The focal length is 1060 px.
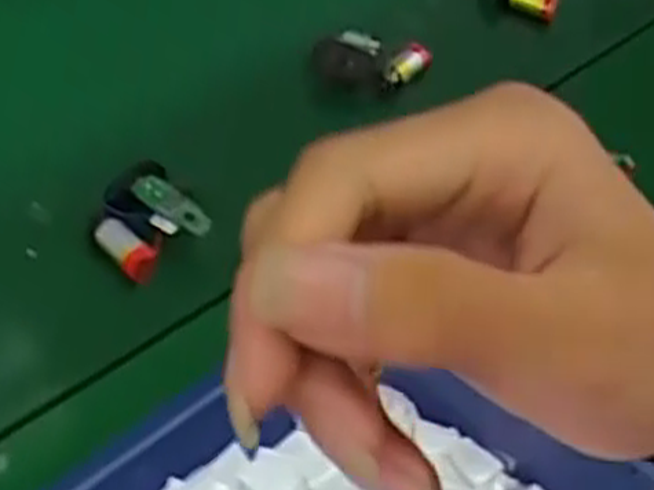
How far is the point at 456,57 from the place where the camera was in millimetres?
724

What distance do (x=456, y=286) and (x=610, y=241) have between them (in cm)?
3.9

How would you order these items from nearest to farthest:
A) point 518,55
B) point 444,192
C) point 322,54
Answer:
point 444,192, point 322,54, point 518,55

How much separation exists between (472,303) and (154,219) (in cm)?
32.3

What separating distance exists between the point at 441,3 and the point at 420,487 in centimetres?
47.9

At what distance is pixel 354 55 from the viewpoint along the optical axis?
0.576 metres

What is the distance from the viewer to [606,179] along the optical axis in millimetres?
202

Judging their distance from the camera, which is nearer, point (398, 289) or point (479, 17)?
point (398, 289)

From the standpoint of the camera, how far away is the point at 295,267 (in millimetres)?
171

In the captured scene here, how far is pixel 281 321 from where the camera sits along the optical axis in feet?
0.563

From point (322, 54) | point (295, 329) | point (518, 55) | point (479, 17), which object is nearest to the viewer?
point (295, 329)

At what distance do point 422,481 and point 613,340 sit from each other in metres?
0.045

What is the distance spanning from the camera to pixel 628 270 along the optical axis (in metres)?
0.199

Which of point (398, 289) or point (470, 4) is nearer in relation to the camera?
point (398, 289)

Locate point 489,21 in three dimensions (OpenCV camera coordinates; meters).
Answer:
(0.103, -0.142, 0.670)

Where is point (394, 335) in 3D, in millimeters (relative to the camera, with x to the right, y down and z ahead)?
(11, 15, 175)

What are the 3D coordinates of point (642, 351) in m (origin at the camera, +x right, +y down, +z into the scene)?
(0.058, 0.020, 0.194)

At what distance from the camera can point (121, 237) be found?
1.559 feet

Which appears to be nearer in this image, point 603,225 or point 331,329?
point 331,329

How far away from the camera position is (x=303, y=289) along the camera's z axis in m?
0.170

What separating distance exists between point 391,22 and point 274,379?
55.9 cm

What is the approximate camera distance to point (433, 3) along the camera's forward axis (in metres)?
0.639
